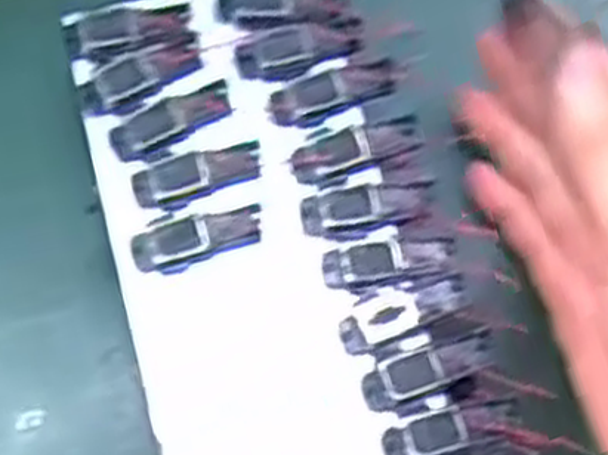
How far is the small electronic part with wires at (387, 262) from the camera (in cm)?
31.9
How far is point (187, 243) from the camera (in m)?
0.32
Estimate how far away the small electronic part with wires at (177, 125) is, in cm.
33.1
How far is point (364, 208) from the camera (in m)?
0.32
